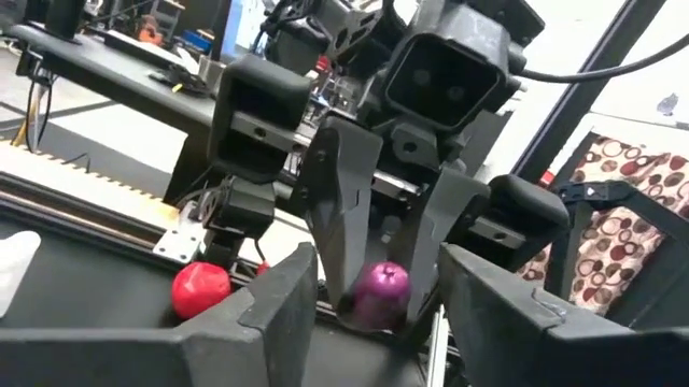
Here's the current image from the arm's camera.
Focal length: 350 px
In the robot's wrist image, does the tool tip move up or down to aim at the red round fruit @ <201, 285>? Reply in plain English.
Down, toward the red round fruit @ <201, 285>.
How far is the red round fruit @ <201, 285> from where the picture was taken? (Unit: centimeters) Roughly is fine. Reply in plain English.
Depth: 41 cm.
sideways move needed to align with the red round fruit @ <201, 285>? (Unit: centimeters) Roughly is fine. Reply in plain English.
18 cm left, more or less.
